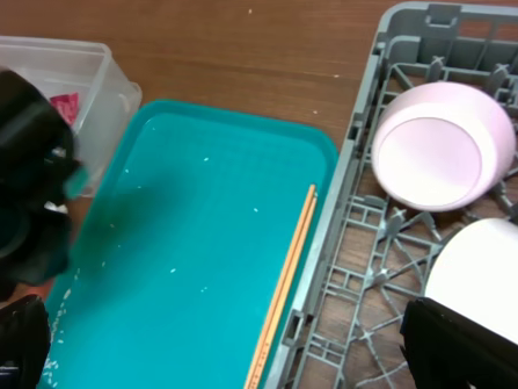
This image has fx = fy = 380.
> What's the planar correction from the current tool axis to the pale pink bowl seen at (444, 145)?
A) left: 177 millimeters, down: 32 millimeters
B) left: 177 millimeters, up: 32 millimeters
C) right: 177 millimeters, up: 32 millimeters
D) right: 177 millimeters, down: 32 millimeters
D
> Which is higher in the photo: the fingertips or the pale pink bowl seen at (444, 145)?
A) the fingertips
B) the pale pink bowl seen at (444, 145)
B
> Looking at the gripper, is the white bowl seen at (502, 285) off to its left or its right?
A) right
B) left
A
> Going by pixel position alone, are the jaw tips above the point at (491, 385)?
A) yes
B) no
A
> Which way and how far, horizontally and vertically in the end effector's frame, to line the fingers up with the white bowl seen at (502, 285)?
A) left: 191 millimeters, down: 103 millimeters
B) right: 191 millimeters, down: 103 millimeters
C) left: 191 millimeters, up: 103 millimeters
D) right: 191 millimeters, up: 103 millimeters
B
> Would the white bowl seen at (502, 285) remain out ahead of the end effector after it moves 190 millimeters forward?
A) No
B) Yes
A
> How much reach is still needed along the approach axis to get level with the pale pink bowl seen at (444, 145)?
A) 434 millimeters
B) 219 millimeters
B
